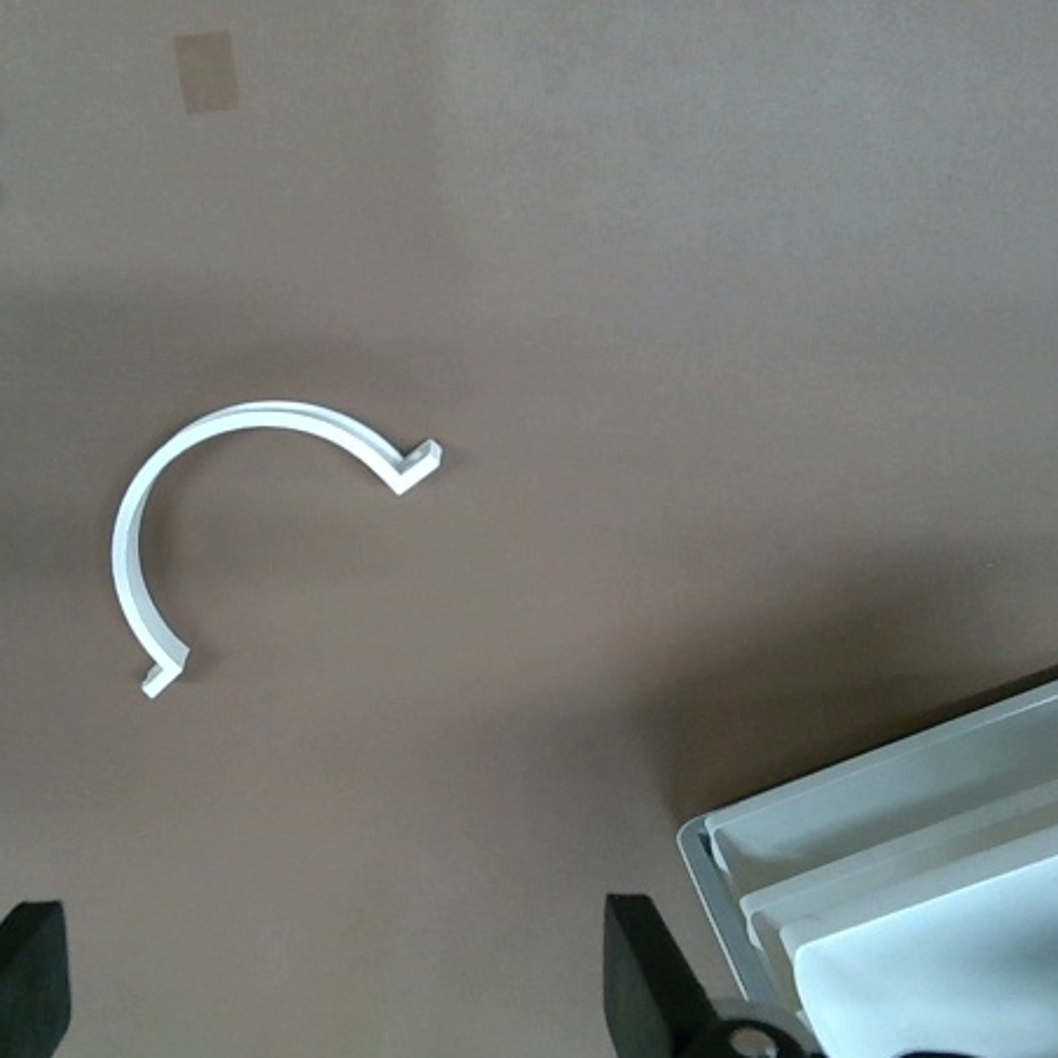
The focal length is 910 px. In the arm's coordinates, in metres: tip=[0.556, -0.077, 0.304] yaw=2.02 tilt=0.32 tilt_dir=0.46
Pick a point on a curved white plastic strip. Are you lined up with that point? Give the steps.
Curved white plastic strip: at (326, 422)
Where the gripper would land: (369, 462)
Gap right in the image ≈ -0.020 m
Gap up in the image ≈ 0.019 m
Image right, in the arm's axes = (cos(yaw), sin(yaw)) = (cos(2.02), sin(2.02)) = (-0.434, 0.901)
Image up, in the arm's axes = (-sin(yaw), cos(yaw)) = (-0.901, -0.434)
Move = gap right × image right + gap up × image up = -0.020 × (-0.434, 0.901) + 0.019 × (-0.901, -0.434) = (-0.008, -0.026) m
New position = tip + move = (0.556, -0.077) + (-0.008, -0.026) = (0.548, -0.103) m
Length of the move = √((-0.008)² + (-0.026)²) = 0.027 m
Lined up (within 0.02 m)? 0.027 ≥ 0.02, so no
